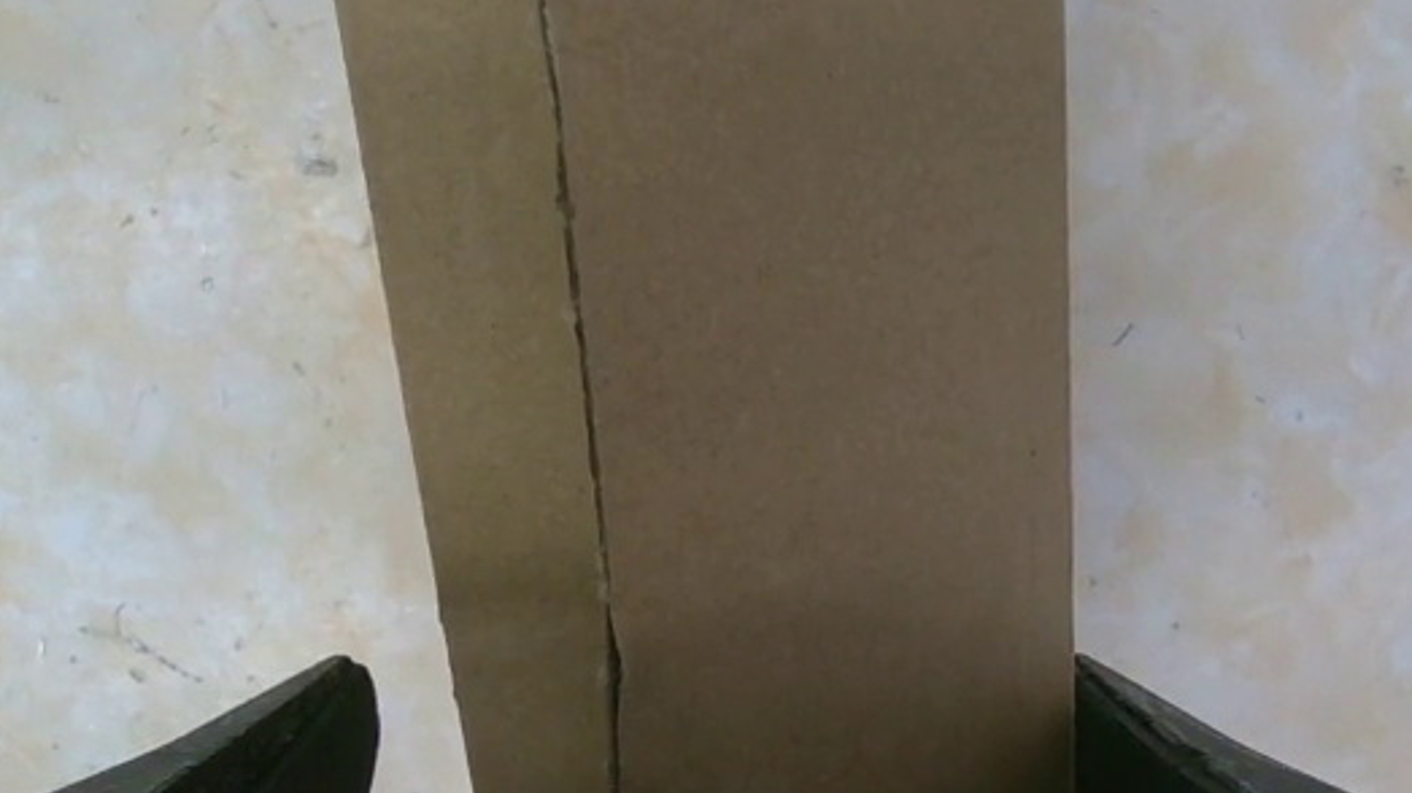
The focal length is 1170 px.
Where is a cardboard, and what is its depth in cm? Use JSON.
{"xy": [708, 68], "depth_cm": 9.3}
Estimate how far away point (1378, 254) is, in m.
0.308
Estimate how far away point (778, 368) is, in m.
0.101
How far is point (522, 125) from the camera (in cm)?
9.0
